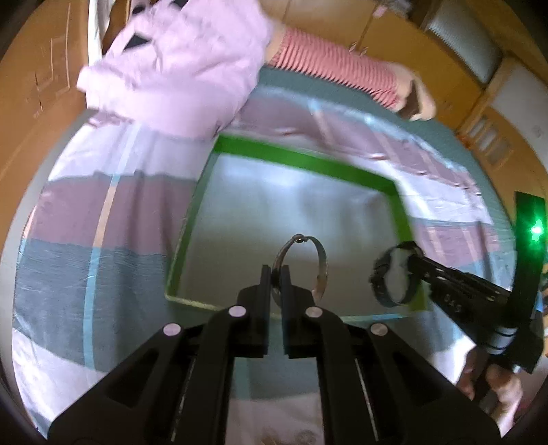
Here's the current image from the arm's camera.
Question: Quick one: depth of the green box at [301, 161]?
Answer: 27.8 cm

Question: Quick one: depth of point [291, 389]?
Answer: 17.2 cm

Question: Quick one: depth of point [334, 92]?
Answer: 61.3 cm

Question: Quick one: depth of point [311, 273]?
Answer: 25.3 cm

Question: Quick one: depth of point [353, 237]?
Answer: 29.9 cm

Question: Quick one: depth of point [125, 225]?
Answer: 22.2 cm

